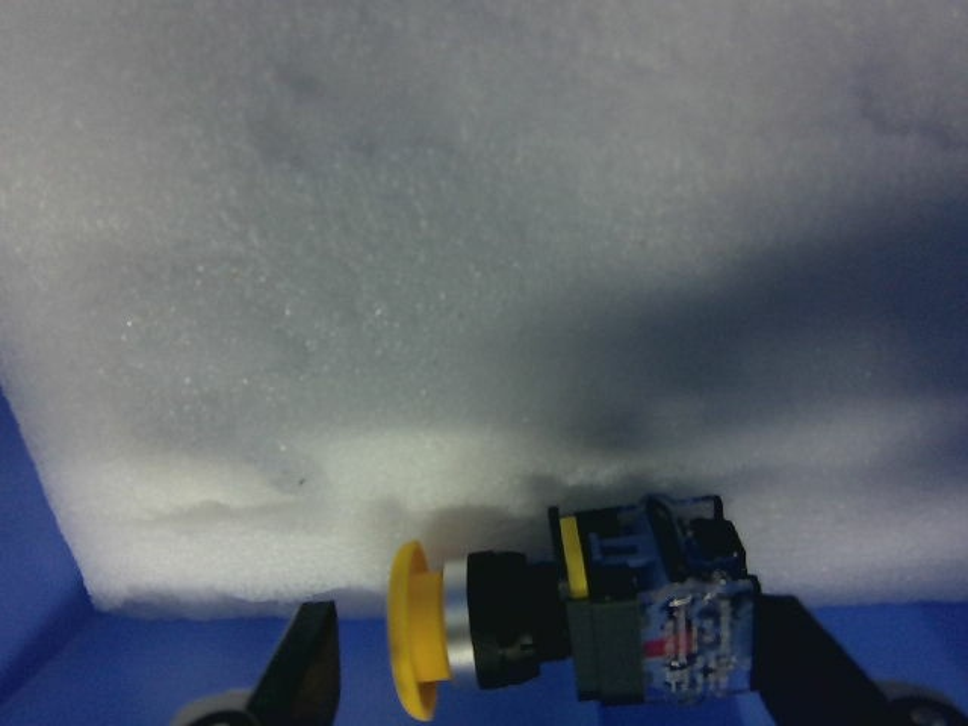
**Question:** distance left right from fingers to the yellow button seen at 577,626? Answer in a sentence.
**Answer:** I'd say 0.6 centimetres to the right.

